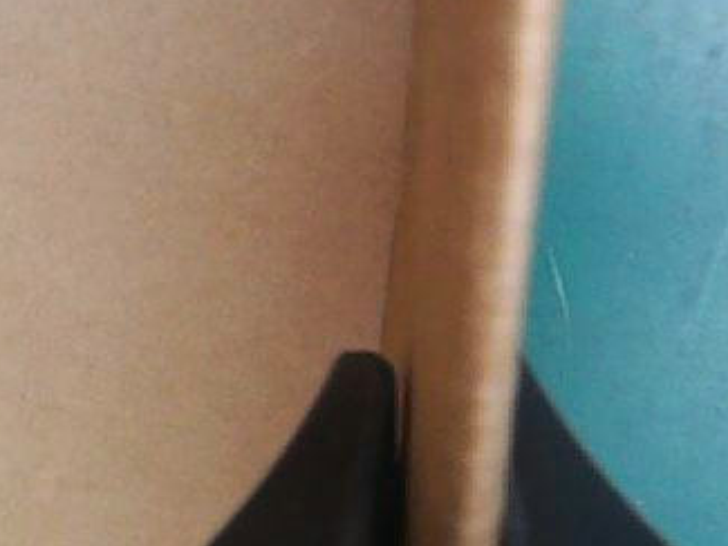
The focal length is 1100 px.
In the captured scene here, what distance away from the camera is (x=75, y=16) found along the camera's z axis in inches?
6.67

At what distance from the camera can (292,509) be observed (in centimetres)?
9.0

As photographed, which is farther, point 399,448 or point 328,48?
point 328,48

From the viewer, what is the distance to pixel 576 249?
6.80 inches

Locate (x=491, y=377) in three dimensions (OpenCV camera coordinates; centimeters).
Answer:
(1.1, 0.9, 10.1)

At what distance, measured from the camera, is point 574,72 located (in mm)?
164

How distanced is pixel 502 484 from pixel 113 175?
104 mm

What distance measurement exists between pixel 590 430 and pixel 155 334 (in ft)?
0.236

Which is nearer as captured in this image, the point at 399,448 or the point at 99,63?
the point at 399,448

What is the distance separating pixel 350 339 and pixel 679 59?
2.65 inches

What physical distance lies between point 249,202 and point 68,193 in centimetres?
2.9

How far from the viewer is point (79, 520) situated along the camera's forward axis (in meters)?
0.196

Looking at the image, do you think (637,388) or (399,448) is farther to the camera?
(637,388)

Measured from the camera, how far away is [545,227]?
17.2 centimetres

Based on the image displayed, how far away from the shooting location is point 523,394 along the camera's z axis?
0.108 meters

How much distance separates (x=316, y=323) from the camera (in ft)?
0.590

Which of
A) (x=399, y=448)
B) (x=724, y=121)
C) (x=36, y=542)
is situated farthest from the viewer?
(x=36, y=542)

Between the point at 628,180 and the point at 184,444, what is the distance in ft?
0.277

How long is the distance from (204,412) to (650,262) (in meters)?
0.076

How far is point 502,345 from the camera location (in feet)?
0.333

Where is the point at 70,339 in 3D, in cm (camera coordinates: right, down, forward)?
(-4.8, 1.0, 18.6)

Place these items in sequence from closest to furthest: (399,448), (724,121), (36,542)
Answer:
(399,448)
(724,121)
(36,542)

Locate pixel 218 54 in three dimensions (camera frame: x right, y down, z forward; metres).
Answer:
(-0.022, -0.034, 0.169)
